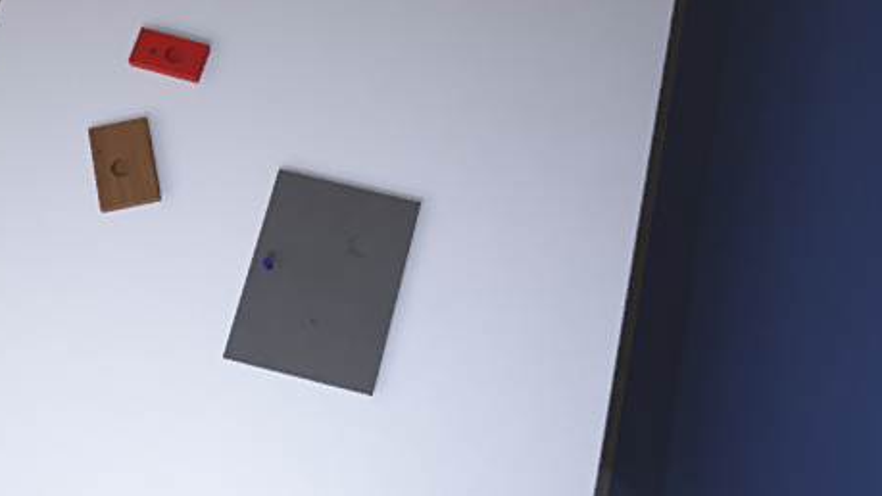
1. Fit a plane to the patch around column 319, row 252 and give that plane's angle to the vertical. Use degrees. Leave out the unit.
90
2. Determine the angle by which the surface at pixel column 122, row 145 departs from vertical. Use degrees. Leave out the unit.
90
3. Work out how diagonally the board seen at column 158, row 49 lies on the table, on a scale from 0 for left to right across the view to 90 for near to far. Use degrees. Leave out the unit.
15
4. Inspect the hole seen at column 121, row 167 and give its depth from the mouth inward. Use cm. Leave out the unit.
0.6
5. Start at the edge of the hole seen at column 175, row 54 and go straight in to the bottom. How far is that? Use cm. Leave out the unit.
0.6
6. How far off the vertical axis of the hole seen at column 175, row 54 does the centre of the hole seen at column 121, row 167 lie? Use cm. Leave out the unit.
12.8
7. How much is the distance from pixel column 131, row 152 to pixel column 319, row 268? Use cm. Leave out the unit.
21.7
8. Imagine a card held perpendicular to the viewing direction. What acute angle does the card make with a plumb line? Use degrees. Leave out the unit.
73
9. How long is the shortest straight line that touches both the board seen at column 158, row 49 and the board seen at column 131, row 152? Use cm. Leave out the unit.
5.2
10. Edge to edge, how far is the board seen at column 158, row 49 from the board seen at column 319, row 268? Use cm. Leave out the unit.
12.6
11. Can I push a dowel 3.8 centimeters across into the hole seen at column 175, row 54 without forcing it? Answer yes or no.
No.
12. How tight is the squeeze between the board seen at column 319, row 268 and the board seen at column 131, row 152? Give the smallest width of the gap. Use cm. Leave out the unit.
10.2
